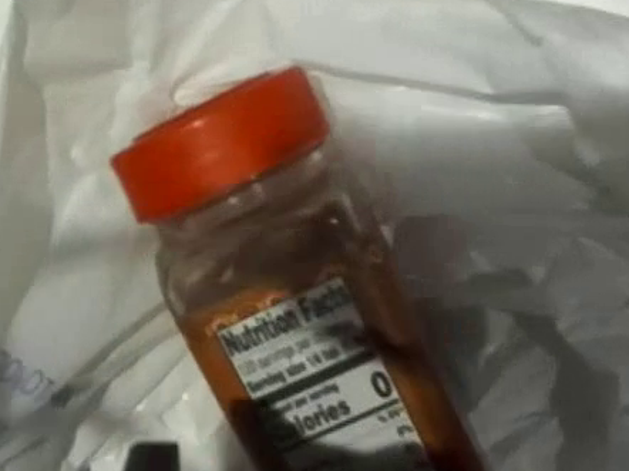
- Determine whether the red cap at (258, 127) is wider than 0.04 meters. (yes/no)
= No
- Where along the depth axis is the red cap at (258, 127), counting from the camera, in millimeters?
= 188
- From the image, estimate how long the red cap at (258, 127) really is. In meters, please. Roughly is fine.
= 0.04
